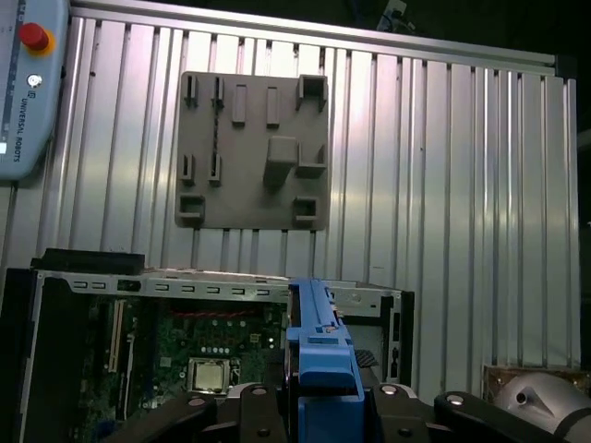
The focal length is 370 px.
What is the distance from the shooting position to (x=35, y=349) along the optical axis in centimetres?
30.9

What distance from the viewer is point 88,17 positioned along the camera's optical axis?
507 millimetres

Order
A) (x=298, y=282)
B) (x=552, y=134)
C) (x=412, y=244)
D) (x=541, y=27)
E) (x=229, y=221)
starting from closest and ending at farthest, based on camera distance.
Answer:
(x=298, y=282) < (x=229, y=221) < (x=412, y=244) < (x=552, y=134) < (x=541, y=27)

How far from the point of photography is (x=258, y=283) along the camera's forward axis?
33.8cm

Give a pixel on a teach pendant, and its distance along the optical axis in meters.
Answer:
(28,83), 0.452 meters

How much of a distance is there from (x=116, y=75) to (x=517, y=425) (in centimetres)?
57.5

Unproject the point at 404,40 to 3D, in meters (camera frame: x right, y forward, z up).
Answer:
(0.170, 0.555, 0.286)

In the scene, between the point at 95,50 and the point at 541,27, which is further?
the point at 541,27

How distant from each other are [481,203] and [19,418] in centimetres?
59.9

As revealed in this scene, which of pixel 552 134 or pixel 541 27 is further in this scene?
pixel 541 27

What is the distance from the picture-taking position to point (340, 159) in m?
0.53

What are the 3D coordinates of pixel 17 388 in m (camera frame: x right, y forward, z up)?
(-0.230, 0.301, -0.134)

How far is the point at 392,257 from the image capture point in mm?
524

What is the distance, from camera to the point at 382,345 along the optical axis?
1.153 feet

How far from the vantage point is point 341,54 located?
545 millimetres

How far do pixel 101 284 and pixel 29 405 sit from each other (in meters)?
0.12

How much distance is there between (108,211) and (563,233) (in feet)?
2.20

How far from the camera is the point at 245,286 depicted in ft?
1.07
